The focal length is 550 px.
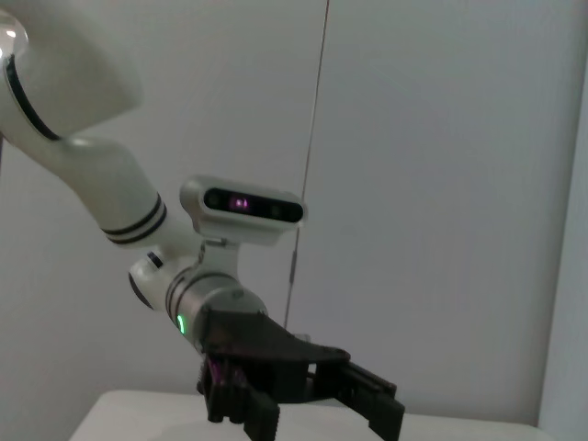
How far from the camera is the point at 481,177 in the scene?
0.76 m

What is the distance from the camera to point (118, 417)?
0.62 metres

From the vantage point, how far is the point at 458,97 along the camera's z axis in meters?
0.75

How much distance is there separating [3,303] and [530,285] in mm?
686

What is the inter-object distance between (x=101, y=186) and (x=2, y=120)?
0.07 meters

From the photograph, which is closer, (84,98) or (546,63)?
(84,98)

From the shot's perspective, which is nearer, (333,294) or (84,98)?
(84,98)

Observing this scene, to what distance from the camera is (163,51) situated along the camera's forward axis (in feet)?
2.28

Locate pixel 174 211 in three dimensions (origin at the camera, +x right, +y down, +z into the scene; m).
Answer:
(-0.159, -0.013, 0.704)

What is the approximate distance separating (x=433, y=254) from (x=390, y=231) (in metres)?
0.07

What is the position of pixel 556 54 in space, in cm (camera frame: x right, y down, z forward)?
(34.6, -22.7, 75.8)

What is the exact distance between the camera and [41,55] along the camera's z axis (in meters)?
0.33

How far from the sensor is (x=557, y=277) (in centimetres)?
77.8

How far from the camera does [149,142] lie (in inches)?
27.45

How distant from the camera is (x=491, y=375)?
0.77 meters

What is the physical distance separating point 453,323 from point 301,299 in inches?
8.36

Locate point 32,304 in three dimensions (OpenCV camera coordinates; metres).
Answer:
(-0.328, 0.101, 0.689)

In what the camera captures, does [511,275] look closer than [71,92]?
No

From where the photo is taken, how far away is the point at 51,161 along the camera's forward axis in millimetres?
369

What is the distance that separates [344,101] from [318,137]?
58mm

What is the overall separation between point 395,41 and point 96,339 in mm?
539
